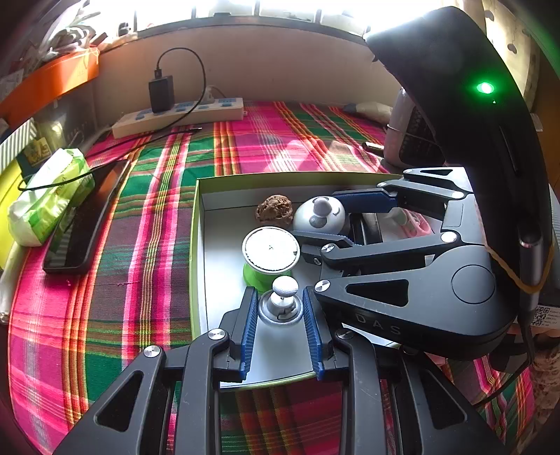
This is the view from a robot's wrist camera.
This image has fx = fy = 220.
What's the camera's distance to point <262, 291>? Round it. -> 14 cm
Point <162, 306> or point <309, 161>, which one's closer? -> point <162, 306>
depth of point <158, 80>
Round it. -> 25 cm
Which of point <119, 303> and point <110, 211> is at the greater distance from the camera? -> point <110, 211>
